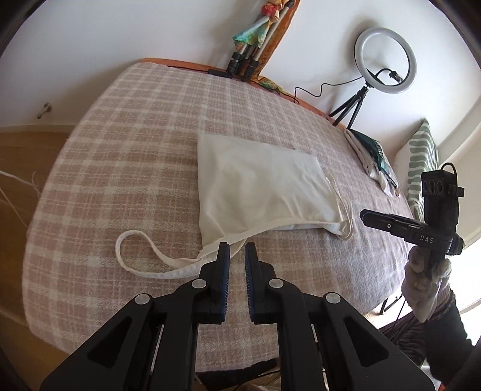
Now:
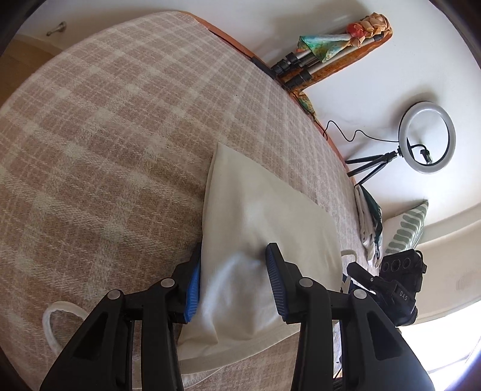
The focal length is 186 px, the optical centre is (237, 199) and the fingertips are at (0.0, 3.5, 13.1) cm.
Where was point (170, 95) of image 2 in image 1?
[161, 121]
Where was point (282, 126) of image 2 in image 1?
[246, 109]
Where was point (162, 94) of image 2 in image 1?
[156, 122]
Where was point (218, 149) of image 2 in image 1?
[198, 138]
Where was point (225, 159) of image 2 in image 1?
[203, 141]
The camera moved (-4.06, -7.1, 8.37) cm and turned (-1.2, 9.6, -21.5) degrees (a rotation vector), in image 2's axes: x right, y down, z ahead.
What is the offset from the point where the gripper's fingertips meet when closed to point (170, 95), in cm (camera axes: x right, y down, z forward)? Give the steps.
Same point in image 1: (161, 121)
Lens distortion: too large to triangulate
Depth by eye ≈ 14.6 cm
Right of the camera ≈ -6.3 cm
Down from the camera ≈ -9.8 cm
Offset = (right, down, depth) - fingertips = (-6.3, -9.8, 14.6) - (0.0, 3.5, 13.1) = (-6.3, -13.3, 1.5) cm
Between the fingers? no
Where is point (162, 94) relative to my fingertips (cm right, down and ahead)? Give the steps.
Same point in image 1: (156, 122)
Lens distortion: too large to triangulate
Depth by eye ≈ 14.0 cm
Right of the camera ≈ -6.9 cm
Down from the camera ≈ -9.6 cm
Offset = (right, down, depth) - fingertips = (-6.9, -9.6, 14.0) - (0.0, 3.5, 13.1) = (-6.9, -13.1, 0.9) cm
Between the fingers? no
